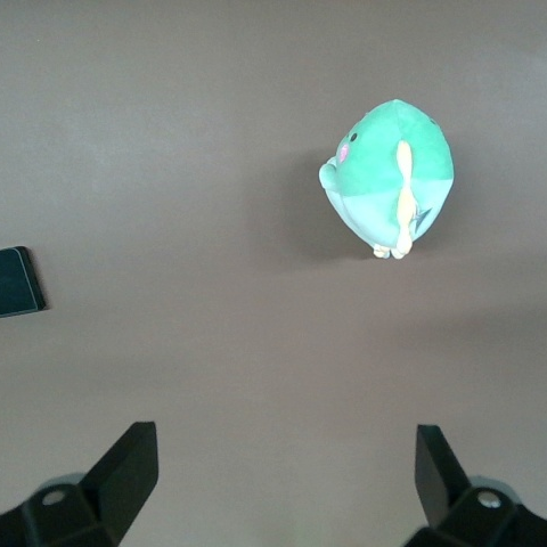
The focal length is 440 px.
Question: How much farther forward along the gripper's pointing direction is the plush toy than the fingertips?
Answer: Approximately 214 mm.

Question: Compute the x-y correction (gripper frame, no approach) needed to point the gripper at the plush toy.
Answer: Right 68 mm; up 113 mm.

